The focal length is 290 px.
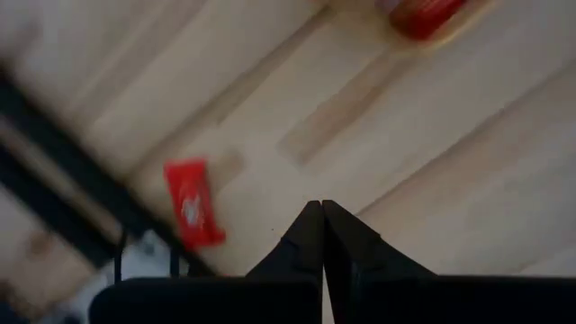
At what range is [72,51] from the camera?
232 mm

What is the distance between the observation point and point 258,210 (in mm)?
259

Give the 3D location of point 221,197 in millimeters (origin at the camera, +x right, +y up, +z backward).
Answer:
(-60, -29, -258)

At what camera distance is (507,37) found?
21.2 centimetres

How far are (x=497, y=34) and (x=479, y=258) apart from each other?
18.8 centimetres

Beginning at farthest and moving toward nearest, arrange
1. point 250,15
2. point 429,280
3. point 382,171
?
1. point 382,171
2. point 250,15
3. point 429,280

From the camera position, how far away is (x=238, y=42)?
0.223 meters

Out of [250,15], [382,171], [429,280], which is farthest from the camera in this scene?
[382,171]

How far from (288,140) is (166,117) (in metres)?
0.104

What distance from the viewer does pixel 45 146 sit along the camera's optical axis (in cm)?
24.1

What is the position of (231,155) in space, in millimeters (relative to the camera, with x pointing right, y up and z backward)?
(-49, 8, -247)

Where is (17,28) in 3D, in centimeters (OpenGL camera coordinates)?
(-21.6, 10.8, -22.9)

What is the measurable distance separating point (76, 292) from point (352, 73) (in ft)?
1.082

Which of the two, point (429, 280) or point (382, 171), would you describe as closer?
point (429, 280)

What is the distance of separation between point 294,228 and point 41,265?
1.071ft

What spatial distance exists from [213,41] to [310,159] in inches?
4.74

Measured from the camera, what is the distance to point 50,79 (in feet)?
0.783

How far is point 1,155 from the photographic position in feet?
0.800

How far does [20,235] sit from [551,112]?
1.561ft

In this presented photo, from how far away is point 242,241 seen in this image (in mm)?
269

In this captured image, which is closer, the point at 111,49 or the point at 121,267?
the point at 111,49

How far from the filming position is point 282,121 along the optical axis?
0.237 m

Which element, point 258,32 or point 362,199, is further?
point 362,199
